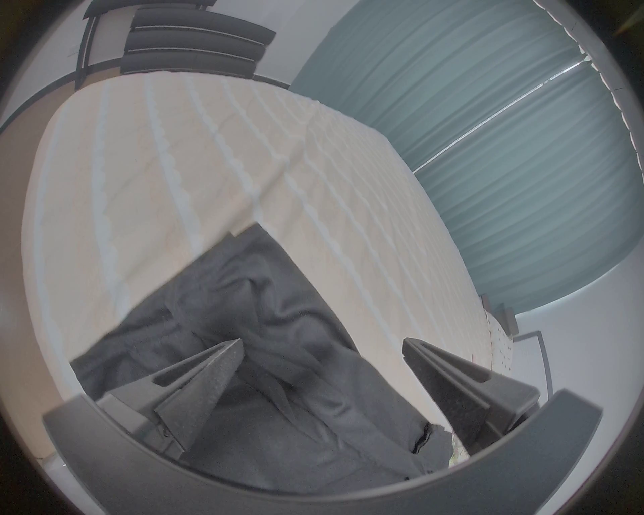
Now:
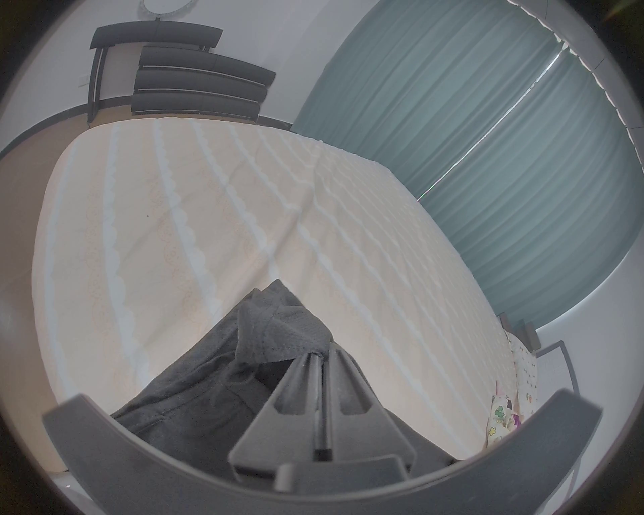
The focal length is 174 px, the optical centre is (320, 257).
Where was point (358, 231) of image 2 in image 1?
[346, 188]
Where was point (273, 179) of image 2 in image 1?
[263, 131]
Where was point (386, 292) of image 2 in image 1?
[370, 249]
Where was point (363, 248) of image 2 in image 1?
[350, 204]
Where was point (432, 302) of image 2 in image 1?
[416, 267]
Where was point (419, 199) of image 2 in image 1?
[413, 172]
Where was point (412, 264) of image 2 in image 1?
[399, 228]
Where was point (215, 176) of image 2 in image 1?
[205, 125]
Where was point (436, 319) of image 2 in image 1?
[418, 284]
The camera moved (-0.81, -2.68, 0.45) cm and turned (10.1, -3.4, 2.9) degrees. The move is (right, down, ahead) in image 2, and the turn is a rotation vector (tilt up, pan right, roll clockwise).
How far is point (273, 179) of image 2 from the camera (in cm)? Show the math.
Match in image 1: (263, 131)
Lens distortion: too large to triangulate
Estimated depth ≈ 28.6 cm
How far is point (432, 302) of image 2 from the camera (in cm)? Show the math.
Match in image 1: (416, 267)
Lens distortion: too large to triangulate
Estimated depth ≈ 35.0 cm
